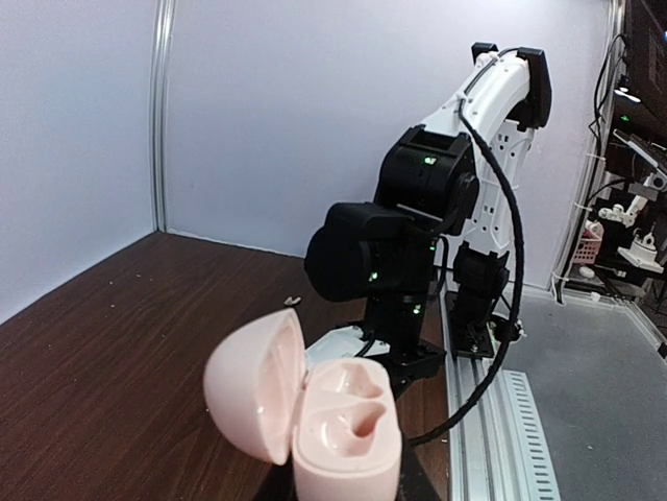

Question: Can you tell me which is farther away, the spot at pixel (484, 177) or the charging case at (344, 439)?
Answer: the spot at pixel (484, 177)

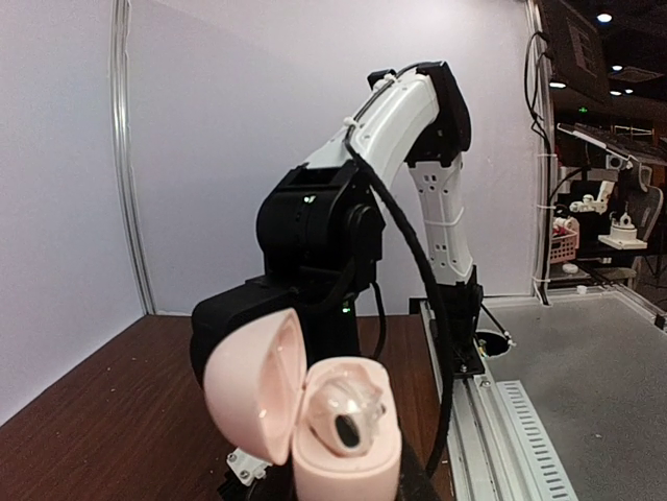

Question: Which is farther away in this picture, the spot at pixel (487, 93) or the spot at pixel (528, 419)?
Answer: the spot at pixel (487, 93)

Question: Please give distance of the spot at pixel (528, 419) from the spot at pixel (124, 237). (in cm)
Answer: approx. 96.0 cm

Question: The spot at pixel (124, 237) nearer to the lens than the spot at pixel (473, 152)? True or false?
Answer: false

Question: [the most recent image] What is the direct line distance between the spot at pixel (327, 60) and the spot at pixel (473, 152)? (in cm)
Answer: approx. 37.4 cm

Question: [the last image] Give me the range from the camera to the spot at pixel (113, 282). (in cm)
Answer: approx. 75.0 cm

